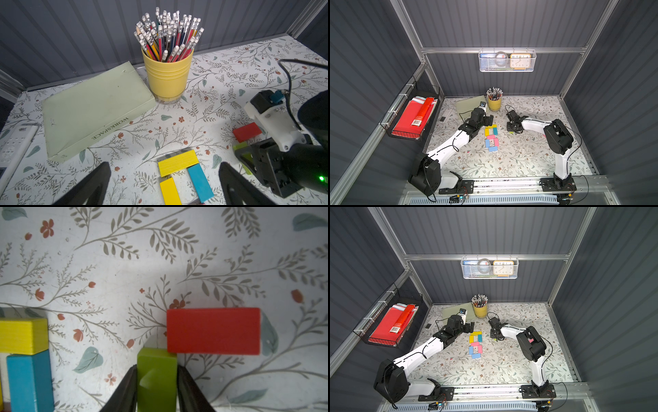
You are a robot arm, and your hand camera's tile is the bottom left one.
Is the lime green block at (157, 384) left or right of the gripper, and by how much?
0.2 centimetres to the left.
